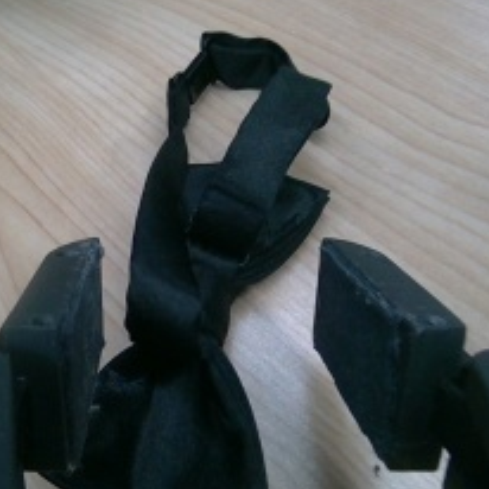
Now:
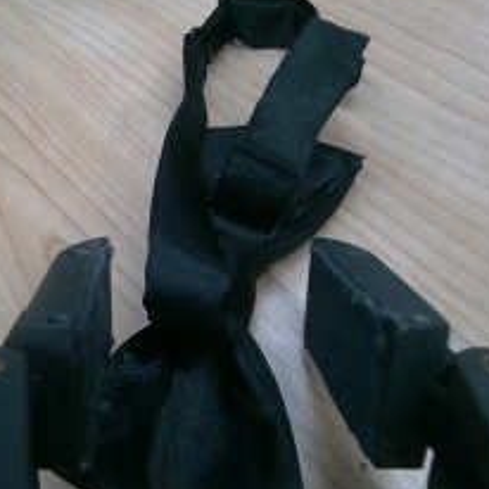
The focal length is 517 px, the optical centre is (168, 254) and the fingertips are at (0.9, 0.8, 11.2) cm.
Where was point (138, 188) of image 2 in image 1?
[127, 220]
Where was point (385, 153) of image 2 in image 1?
[352, 186]
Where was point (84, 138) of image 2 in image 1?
[77, 173]
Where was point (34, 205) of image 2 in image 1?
[31, 235]
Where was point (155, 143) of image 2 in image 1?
[142, 177]
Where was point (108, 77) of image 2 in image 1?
[99, 115]
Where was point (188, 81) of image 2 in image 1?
[170, 122]
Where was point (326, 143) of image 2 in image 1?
[296, 178]
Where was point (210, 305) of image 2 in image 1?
[184, 327]
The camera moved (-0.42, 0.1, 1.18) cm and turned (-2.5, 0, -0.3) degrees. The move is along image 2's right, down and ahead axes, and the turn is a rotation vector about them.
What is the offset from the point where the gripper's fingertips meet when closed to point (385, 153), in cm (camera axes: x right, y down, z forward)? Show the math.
In image 1: (352, 186)
Lens distortion: small
Without the rotation = (352, 186) rotated by (2.5, 0, 0.3) degrees = (354, 164)
Shift in x = 354 - 385 = -31 px
Pixels from centre = 354 - 168 = 186 px
Depth = (focal length * move right - pixels from centre * move ahead) / shift = (517 * (-0.42) - 186 * 1.18) / (-31) = (-217.14 - 219.48) / (-31) = -436.62 / (-31) = 14.1 cm
Right of the camera = (x - centre x) * depth / focal length = (385 - 168) * 14.1 / 517 = 5.9 cm
Down from the camera = (y - centre y) * depth / focal length = (153 - 254) * 14.1 / 517 = -2.8 cm
Offset = (right, down, depth) - fingertips = (5.9, -2.8, 14.1) - (0.9, 0.8, 11.2) = (5.0, -3.6, 2.9) cm
Is that point where the fingertips would close? no
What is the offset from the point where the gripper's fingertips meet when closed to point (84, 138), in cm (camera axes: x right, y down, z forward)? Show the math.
In image 1: (77, 173)
Lens distortion: small
Without the rotation = (77, 173) rotated by (2.5, 0, 0.3) degrees = (77, 149)
Shift in y = 149 - 138 = 11 px
Pixels from centre = 149 - 254 = -105 px
Depth = (focal length * move down - pixels from centre * move ahead) / shift = (517 * 0.1 - (-105) * 1.18) / 11 = (51.7 - (-123.9)) / 11 = 175.6 / 11 = 16.0 cm
Right of the camera = (x - centre x) * depth / focal length = (84 - 168) * 16.0 / 517 = -2.6 cm
Down from the camera = (y - centre y) * depth / focal length = (138 - 254) * 16.0 / 517 = -3.6 cm
Offset = (right, down, depth) - fingertips = (-2.6, -3.6, 16.0) - (0.9, 0.8, 11.2) = (-3.5, -4.4, 4.8) cm
Is that point where the fingertips would close? no
